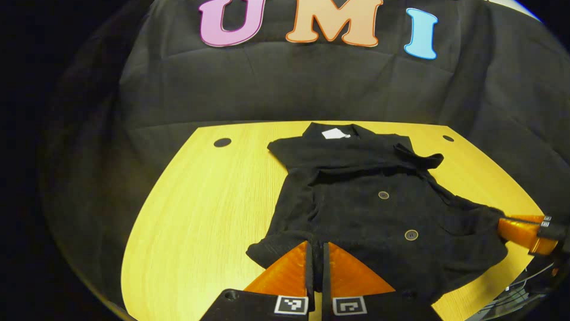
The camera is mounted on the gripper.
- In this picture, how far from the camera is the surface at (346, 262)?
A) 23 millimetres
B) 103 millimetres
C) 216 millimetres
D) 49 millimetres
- B
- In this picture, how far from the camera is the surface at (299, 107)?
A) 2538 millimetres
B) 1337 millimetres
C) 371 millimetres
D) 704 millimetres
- D
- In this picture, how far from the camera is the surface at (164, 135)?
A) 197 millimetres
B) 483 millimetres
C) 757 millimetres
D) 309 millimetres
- C
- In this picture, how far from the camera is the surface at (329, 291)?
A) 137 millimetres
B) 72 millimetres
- B
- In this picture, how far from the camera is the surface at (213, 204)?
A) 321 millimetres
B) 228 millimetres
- A
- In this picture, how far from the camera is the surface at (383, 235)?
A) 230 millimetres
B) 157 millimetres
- A
